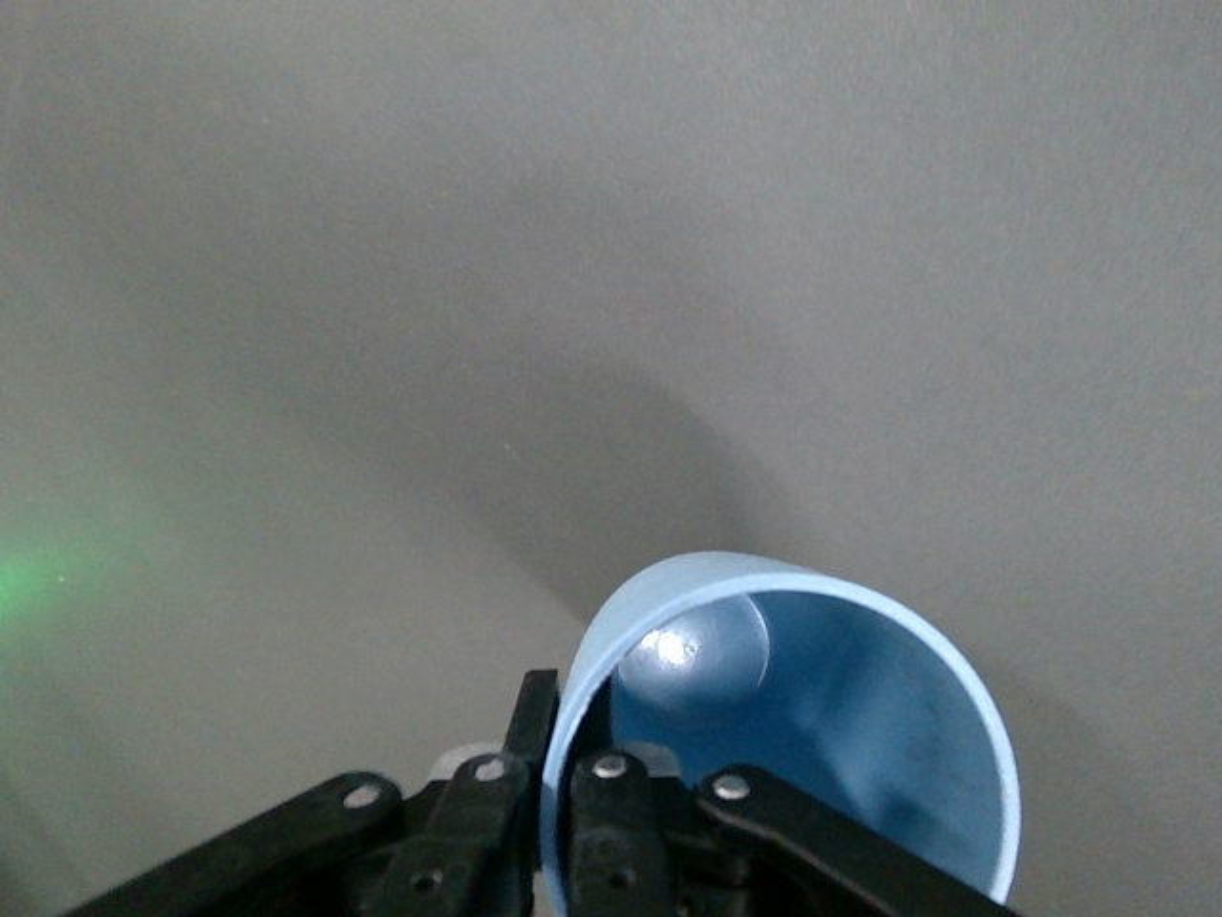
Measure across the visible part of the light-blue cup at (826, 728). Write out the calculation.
True size ≈ 8.2 cm
Endpoints: (551, 736), (1004, 723)
Apparent size = √((1004 - 551)² + (736 - 723)²) = 453 px
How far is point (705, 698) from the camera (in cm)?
22.4
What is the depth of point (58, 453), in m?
0.377
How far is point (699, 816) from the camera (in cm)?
11.0
